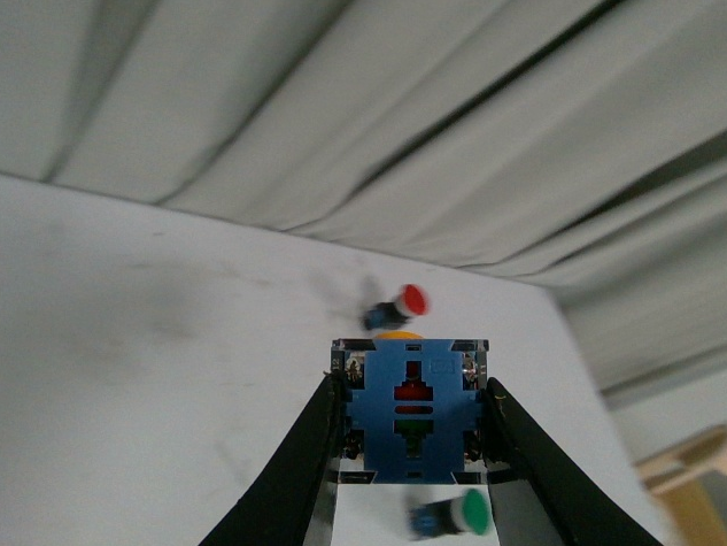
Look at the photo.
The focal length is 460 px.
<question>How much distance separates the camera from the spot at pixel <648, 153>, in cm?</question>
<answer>I'd say 49.3cm.</answer>
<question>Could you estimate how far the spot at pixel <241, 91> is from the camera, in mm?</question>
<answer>Maybe 297mm.</answer>
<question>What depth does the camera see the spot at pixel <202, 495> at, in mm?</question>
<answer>I'd estimate 324mm.</answer>
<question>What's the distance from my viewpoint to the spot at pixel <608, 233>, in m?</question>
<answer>Roughly 0.688m.</answer>
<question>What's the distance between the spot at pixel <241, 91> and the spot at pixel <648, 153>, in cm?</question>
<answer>Close to 43.4cm.</answer>
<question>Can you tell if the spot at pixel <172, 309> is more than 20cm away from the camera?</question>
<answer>Yes</answer>
